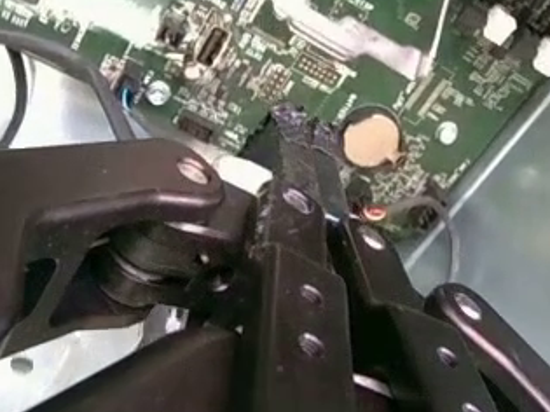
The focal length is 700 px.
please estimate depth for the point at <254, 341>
Roughly 82mm.
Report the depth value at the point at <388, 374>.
Close to 97mm.
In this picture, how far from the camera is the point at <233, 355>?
Somewhere near 84mm.
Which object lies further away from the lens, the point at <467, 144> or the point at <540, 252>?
The point at <467, 144> is the farther one.
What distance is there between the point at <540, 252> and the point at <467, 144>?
That's roughly 55mm.
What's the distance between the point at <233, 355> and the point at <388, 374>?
~25mm
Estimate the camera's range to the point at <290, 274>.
96mm from the camera.
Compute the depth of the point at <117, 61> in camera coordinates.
The depth is 223mm.
